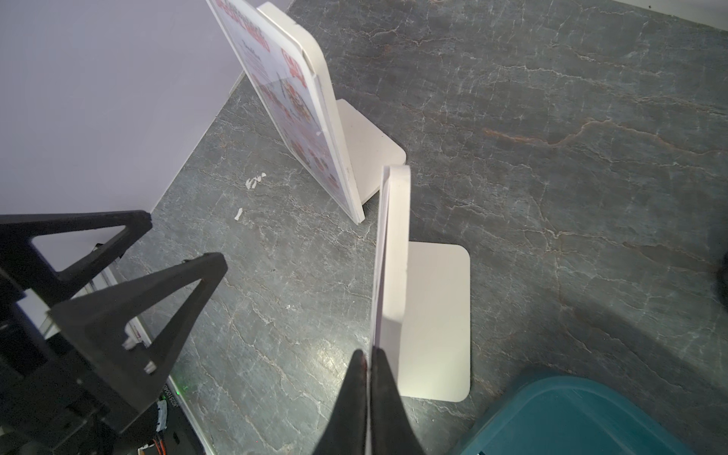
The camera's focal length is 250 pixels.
Q: How far to the left or right of where the gripper is pointing is the SPECIAL MENU holder at column 342, row 149 in cm?
A: left by 2.0 centimeters
Q: Where along the depth axis is the SPECIAL MENU holder at column 342, row 149, counting from the camera?
[1] 19.9 centimeters
[2] 29.2 centimeters
[3] 13.5 centimeters
A: 1
